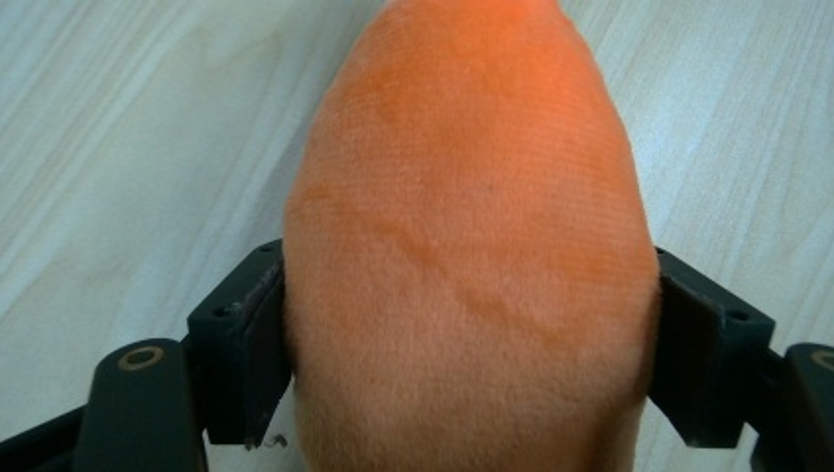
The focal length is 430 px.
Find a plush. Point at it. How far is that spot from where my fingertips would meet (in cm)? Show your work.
Where the fingertips would meet: at (453, 264), depth ≈ 11.4 cm
Plush: at (473, 292), depth ≈ 6.3 cm
Ahead = object depth - fingertip depth = 6.3 - 11.4 = -5.1 cm
Right of the fingertips ≈ -0.1 cm
Down from the fingertips ≈ 0.1 cm
Straight-line distance = √(ahead² + right² + down²) = √((-5.1)² + (-0.1)² + 0.1²) = 5.1 cm
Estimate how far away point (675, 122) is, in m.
0.133
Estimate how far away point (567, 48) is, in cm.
7.4
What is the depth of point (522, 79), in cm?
6.9
